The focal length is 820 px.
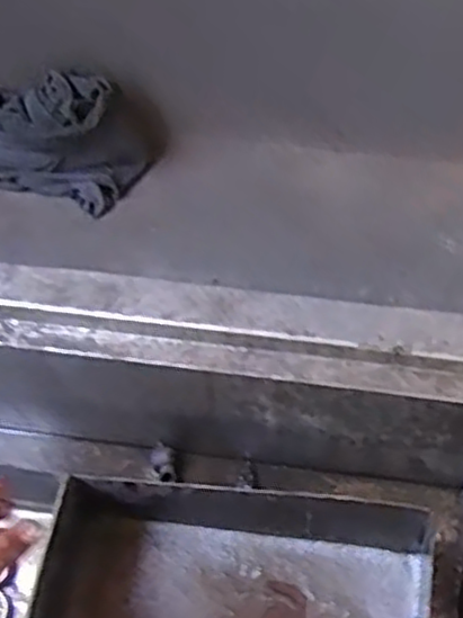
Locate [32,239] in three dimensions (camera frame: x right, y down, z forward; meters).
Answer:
(-0.197, -0.067, 0.840)

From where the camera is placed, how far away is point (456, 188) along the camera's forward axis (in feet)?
2.70

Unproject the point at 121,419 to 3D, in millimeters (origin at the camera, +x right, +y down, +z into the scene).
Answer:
(-119, 121, 888)

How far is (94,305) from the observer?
0.78 meters

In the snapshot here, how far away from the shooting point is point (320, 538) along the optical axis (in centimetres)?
78.5

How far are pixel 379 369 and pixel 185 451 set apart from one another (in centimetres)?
26.1

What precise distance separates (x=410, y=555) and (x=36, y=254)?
0.48 meters

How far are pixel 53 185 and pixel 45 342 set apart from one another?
0.537ft

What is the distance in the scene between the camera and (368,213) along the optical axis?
813mm

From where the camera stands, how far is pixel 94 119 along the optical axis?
2.646ft

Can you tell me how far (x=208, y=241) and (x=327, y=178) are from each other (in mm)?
140

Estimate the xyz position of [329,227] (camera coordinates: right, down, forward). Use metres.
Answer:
(0.097, -0.078, 0.808)

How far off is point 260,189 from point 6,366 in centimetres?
34.4

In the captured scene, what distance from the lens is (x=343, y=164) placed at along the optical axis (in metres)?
0.86

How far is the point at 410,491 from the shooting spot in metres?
0.84

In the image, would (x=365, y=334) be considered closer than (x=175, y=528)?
Yes

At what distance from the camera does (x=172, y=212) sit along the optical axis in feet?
2.77

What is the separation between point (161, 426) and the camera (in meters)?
0.88

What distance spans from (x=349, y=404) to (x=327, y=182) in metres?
0.23
